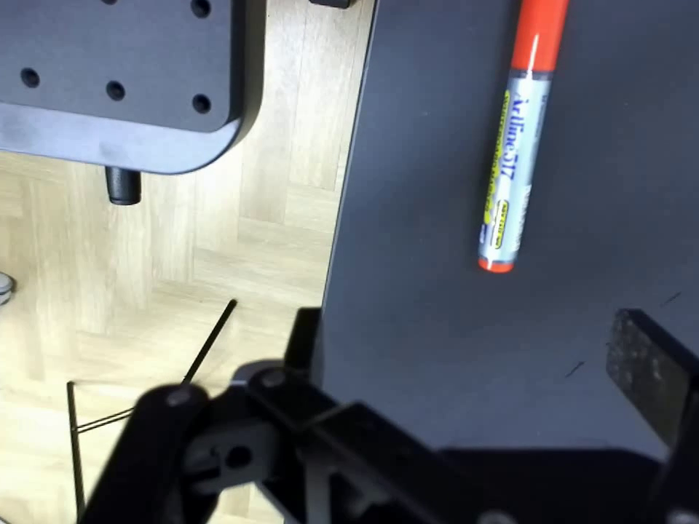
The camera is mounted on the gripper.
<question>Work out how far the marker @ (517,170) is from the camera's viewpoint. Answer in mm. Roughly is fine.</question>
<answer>235</answer>
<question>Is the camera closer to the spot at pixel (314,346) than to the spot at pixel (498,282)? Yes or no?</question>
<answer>yes</answer>
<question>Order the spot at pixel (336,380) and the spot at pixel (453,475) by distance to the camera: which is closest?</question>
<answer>spot at pixel (453,475)</answer>
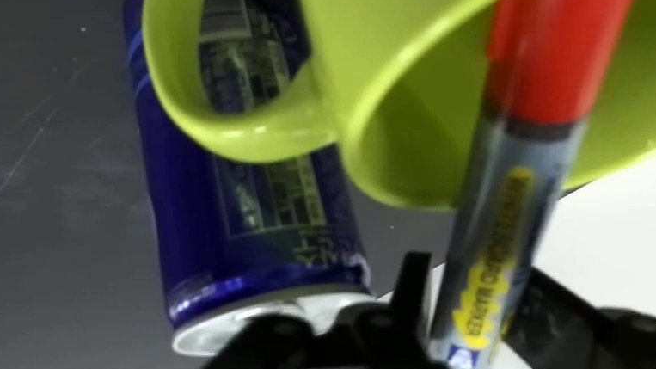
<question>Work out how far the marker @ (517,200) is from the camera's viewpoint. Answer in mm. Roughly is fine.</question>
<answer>118</answer>
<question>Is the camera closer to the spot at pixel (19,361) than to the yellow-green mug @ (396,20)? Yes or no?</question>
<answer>no</answer>
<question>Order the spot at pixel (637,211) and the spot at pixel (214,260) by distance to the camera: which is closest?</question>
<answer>spot at pixel (214,260)</answer>
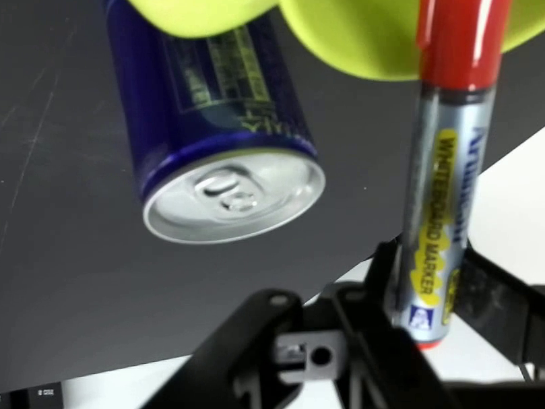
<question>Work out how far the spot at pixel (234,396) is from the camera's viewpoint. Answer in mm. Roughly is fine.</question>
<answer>91</answer>
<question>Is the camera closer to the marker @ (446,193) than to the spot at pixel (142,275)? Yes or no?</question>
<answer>yes</answer>
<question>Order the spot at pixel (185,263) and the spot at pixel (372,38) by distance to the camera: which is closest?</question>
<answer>spot at pixel (372,38)</answer>
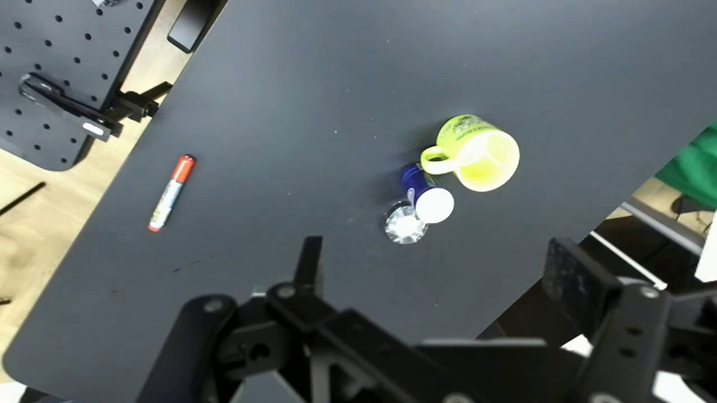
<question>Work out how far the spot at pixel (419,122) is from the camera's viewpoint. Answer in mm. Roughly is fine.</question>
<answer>618</answer>
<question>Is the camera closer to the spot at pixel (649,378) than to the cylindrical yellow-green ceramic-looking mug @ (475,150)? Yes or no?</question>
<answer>yes</answer>
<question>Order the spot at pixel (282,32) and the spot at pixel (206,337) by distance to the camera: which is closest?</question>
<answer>spot at pixel (206,337)</answer>
